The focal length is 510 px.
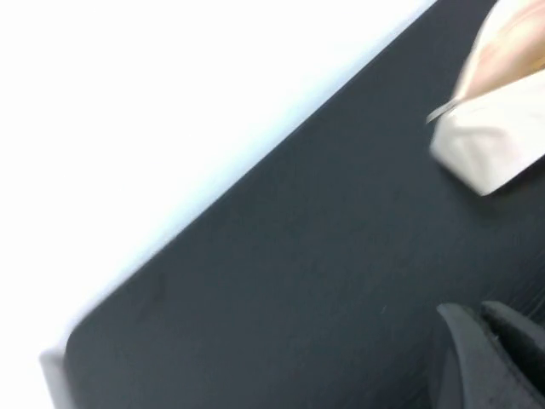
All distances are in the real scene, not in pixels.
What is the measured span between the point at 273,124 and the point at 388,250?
18.3cm

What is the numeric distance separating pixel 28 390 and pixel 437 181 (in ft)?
1.577

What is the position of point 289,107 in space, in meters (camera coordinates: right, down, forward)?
(0.021, -0.108, 0.535)

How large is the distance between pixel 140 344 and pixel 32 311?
12.4cm

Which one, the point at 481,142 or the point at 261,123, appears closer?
the point at 481,142

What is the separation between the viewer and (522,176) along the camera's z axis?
423mm

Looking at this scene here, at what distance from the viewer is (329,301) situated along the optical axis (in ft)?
1.496

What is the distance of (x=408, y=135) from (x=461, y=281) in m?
0.148

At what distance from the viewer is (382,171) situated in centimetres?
48.2

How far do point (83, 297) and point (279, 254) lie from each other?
0.766 feet

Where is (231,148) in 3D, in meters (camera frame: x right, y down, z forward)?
(-0.040, -0.065, 0.533)

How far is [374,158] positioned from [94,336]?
34.8 centimetres

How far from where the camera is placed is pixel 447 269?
0.423 metres

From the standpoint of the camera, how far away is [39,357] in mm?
585

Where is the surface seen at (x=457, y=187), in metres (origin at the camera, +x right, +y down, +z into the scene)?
(0.162, -0.021, 0.444)

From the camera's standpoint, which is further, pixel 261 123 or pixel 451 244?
pixel 261 123

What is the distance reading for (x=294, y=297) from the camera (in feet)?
1.548

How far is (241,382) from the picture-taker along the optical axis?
46.3 centimetres

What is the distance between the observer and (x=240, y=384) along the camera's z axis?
1.517ft

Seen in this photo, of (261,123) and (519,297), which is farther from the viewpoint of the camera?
(261,123)

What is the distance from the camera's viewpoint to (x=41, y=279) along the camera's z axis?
0.527m
